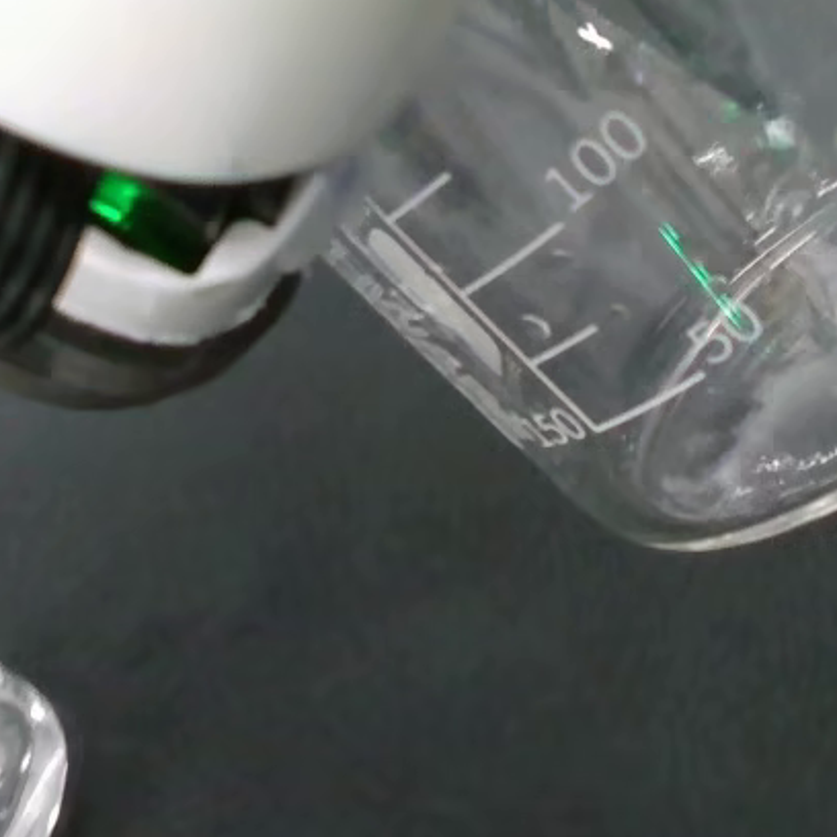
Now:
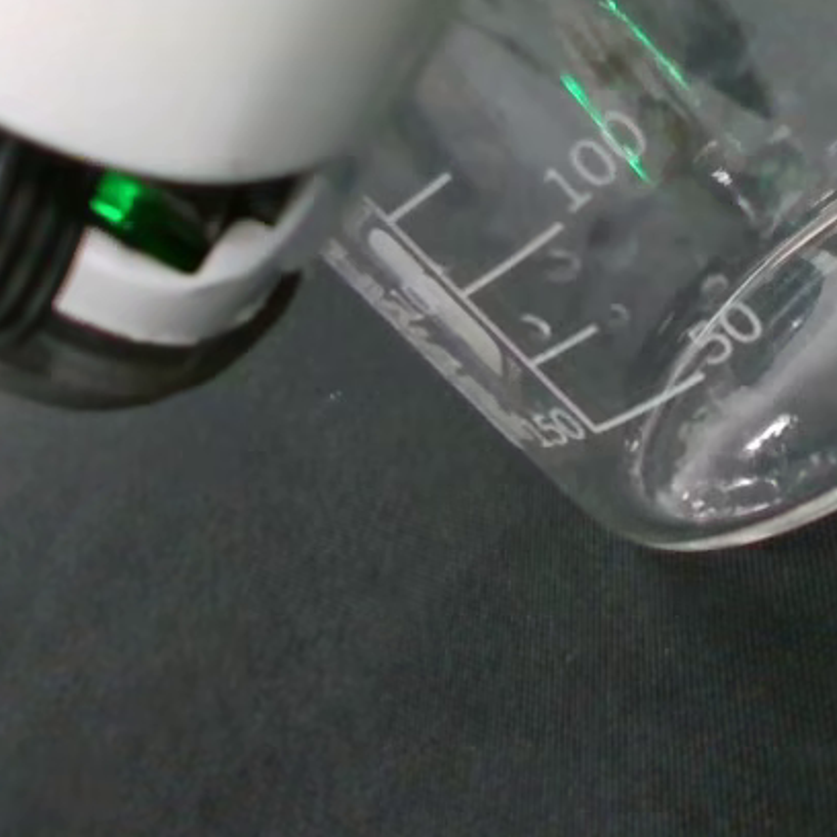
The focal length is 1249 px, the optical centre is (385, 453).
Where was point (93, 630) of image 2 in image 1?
[420, 599]
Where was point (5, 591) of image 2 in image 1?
[313, 536]
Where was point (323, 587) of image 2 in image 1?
[666, 618]
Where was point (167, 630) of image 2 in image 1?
[503, 619]
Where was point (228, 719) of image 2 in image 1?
[584, 720]
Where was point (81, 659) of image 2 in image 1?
[413, 625]
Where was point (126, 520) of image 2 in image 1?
[436, 495]
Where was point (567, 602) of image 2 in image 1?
out of view
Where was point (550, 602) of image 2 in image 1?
out of view
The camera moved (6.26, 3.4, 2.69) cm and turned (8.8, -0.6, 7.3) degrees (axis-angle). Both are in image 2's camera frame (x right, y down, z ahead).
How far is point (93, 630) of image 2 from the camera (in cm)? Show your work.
In image 1: (420, 599)
Lens distortion: small
Corrected for the turn = (420, 599) rotated by (-8.8, 0.6, -7.3) degrees = (466, 791)
Disparity in x = 466 - 93 = 373 px
Pixels from centre = 466 - 385 = 81 px
Depth = (focal length * move right - pixels from centre * move ahead) / disparity = (1249 * 6.26 - 81 * 2.69) / 373 = (7818.74 - 217.89) / 373 = 7600.85 / 373 = 20.4 cm
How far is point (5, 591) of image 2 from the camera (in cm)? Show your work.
In image 1: (313, 536)
Lens distortion: small
Corrected for the turn = (313, 536) rotated by (-8.8, 0.6, -7.3) degrees = (348, 740)
Disparity in x = 348 - 5 = 343 px
Pixels from centre = 348 - 385 = -37 px
Depth = (focal length * move right - pixels from centre * move ahead) / disparity = (1249 * 6.26 - (-37) * 2.69) / 343 = (7818.74 - (-99.53)) / 343 = 7918.27 / 343 = 23.1 cm
